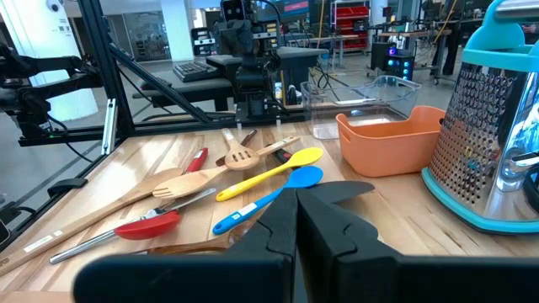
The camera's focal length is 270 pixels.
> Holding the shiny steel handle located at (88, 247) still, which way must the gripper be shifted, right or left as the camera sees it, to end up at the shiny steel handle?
Left.
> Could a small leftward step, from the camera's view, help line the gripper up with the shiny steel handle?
Yes.
